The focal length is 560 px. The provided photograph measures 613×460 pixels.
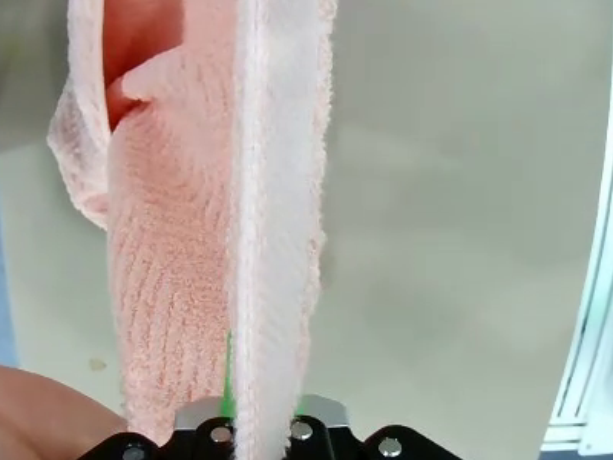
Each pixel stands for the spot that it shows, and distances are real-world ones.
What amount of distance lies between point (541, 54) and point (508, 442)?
40.6cm

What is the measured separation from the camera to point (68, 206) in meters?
0.51

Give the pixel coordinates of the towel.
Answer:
(222, 144)

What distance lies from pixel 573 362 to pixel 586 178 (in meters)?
0.33

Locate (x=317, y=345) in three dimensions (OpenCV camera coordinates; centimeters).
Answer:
(1.2, 11.4, 53.9)

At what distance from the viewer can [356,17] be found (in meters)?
0.45

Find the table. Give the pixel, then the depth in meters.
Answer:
(466, 144), 0.477 meters

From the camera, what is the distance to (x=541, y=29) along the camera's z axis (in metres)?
0.44

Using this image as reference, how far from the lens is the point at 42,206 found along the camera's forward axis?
20.25 inches

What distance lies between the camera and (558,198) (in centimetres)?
48.5

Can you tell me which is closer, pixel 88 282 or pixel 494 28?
pixel 494 28

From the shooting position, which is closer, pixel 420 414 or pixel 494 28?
pixel 494 28

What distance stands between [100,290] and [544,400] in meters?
0.48

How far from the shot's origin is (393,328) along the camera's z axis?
1.736ft

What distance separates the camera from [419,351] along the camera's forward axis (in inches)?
21.06

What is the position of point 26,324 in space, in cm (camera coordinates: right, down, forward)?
(-30.7, 10.7, 55.4)

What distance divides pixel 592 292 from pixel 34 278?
0.67m

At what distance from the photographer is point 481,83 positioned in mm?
461

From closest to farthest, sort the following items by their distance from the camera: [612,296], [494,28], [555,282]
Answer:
[494,28] → [555,282] → [612,296]
